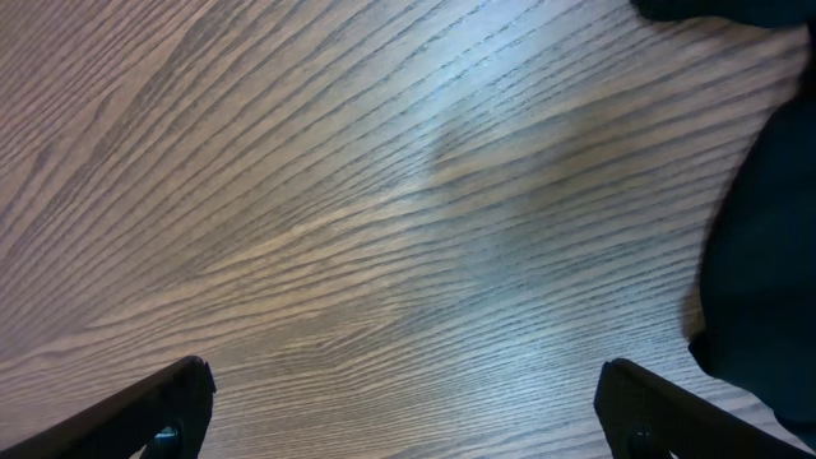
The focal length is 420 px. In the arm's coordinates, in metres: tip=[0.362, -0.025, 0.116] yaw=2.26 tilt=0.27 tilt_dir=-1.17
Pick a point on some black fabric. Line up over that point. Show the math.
Black fabric: pixel (755, 346)
Going straight down, the gripper lands at: (469, 214)
Offset right in the image ≈ 0.127 m
Offset up in the image ≈ -0.042 m
Image right, in the arm's axes = (cos(yaw), sin(yaw)) = (cos(2.26), sin(2.26)) = (-0.636, 0.772)
Image up, in the arm's axes = (-sin(yaw), cos(yaw)) = (-0.772, -0.636)
Move = offset right · image right + offset up · image up = 0.127 · (-0.636, 0.772) + (-0.042) · (-0.772, -0.636) = (-0.048, 0.125) m
Target = tip + move = (0.362, -0.025) + (-0.048, 0.125) = (0.314, 0.100) m
Length of the move = √((-0.048)² + 0.125²) = 0.134 m
Lined up before the move (within 0.02 m)? 0.134 ≥ 0.02, so no
